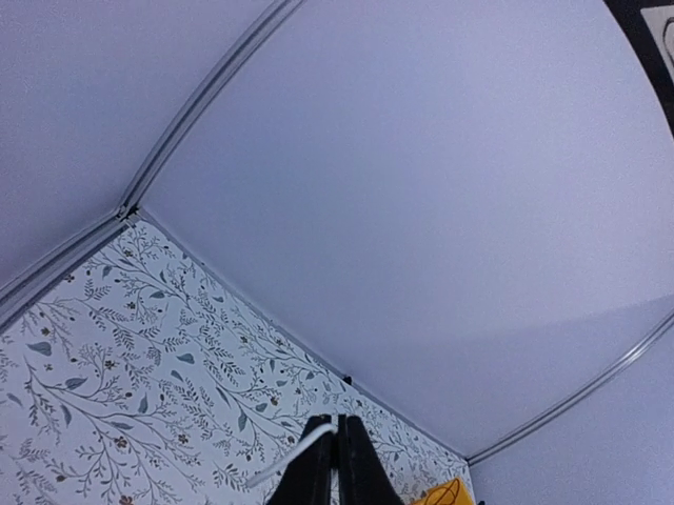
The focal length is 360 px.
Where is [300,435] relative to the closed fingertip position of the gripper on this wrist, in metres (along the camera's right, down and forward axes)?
(-0.058, 0.275, 0.472)

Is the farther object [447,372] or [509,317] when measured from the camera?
[447,372]

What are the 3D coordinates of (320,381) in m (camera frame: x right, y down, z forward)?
(-0.028, 0.280, 0.715)

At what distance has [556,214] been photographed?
0.624 metres

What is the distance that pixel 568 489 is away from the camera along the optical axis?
0.657m

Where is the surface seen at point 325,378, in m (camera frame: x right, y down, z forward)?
(-0.017, 0.281, 0.736)

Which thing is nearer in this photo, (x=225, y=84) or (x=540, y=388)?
(x=225, y=84)

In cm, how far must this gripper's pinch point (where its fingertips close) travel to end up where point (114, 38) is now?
34.3

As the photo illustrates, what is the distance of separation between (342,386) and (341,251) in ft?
1.024

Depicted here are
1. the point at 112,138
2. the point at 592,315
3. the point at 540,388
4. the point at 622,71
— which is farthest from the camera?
the point at 540,388

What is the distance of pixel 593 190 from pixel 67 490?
0.959 metres

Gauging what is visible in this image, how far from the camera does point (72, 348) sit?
363 millimetres

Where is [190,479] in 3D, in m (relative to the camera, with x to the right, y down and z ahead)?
(-0.183, 0.295, 0.367)

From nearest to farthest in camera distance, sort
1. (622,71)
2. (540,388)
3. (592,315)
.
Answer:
(622,71) < (592,315) < (540,388)

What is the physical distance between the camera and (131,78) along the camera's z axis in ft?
1.070

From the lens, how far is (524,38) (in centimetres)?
49.2

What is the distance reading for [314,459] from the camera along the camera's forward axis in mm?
69

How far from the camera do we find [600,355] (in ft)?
2.550

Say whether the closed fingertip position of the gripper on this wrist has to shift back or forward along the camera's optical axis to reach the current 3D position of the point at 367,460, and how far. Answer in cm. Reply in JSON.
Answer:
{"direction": "back", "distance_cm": 2.5}

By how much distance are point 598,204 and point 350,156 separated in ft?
1.740

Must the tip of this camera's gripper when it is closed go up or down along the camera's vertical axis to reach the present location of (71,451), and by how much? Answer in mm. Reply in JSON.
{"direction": "down", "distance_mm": 173}

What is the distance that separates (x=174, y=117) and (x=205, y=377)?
0.436m

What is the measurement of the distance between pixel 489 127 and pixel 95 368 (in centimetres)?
71.2

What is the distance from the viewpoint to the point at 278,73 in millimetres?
549

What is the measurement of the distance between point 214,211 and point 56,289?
0.336 m

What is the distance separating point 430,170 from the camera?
60.9 cm
